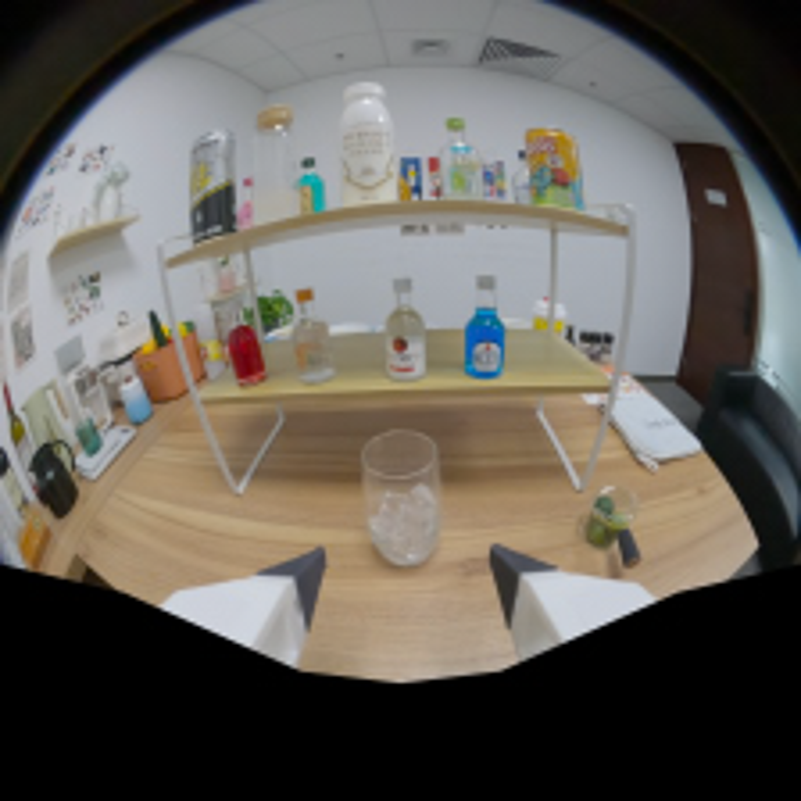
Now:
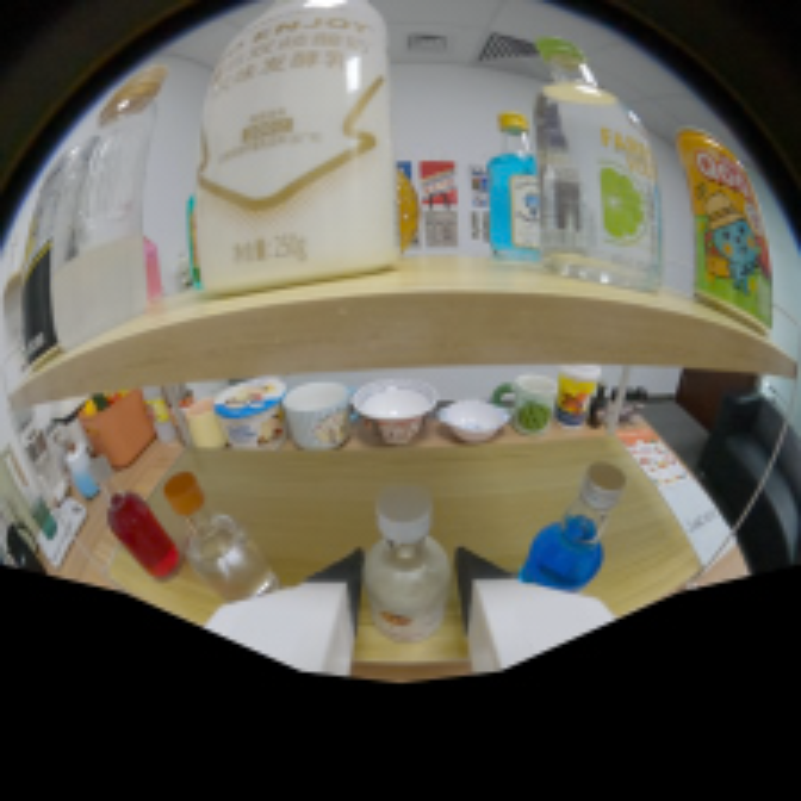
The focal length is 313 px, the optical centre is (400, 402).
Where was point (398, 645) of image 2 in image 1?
[400, 385]
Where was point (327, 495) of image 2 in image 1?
[361, 347]
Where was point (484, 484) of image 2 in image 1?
[456, 341]
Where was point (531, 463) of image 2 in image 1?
hidden
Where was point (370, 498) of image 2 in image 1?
hidden
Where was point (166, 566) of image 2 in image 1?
[257, 374]
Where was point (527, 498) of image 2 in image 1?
hidden
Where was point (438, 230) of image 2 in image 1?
hidden
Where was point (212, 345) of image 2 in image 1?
[361, 211]
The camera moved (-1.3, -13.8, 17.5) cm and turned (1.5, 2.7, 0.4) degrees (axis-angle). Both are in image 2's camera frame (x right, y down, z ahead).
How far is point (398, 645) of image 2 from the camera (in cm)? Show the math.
Same point in image 1: (400, 385)
Lens distortion: too large to triangulate
Depth ≈ 12.9 cm
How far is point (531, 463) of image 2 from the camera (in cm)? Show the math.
Same point in image 1: hidden, so can't triangulate
Depth ≈ 26.0 cm
